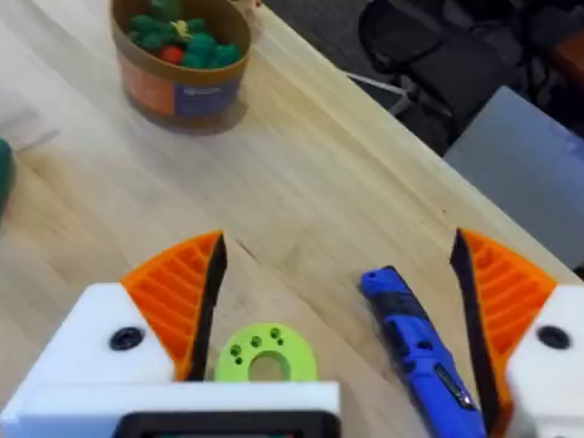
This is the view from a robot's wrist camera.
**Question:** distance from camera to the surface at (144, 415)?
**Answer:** 9.7 cm

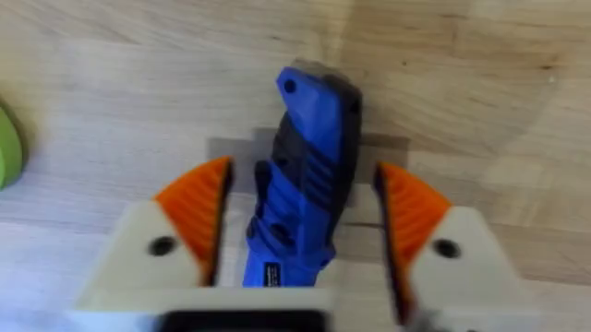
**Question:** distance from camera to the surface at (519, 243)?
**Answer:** 23.5 cm

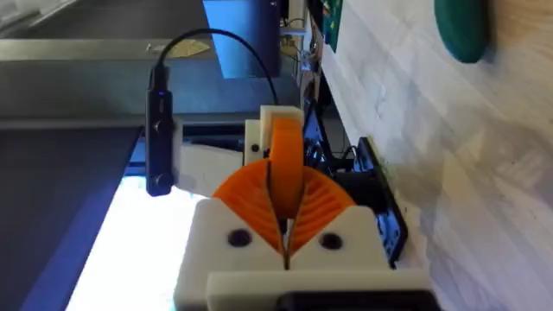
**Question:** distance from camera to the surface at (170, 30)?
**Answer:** 393.5 cm

